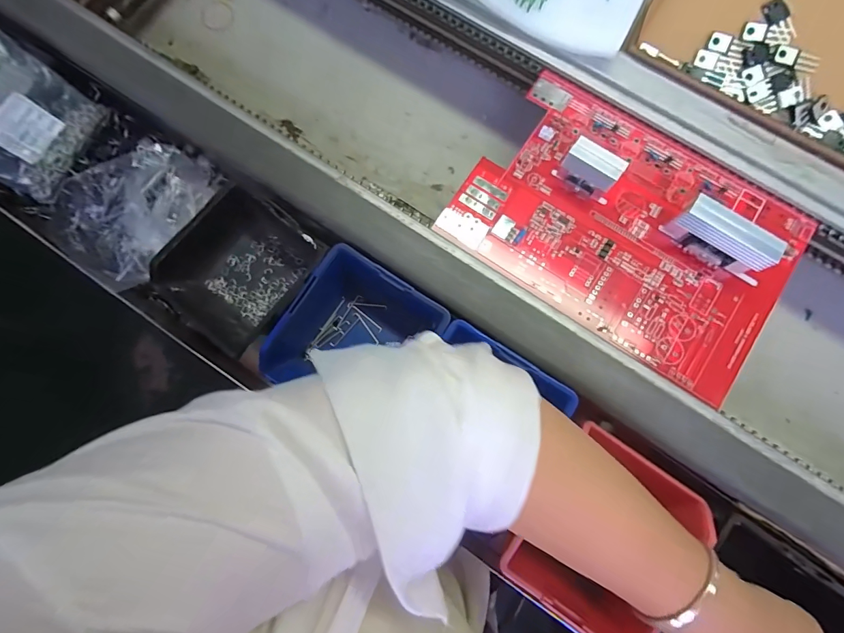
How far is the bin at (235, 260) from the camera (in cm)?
36.9
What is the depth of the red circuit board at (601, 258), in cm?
34.3
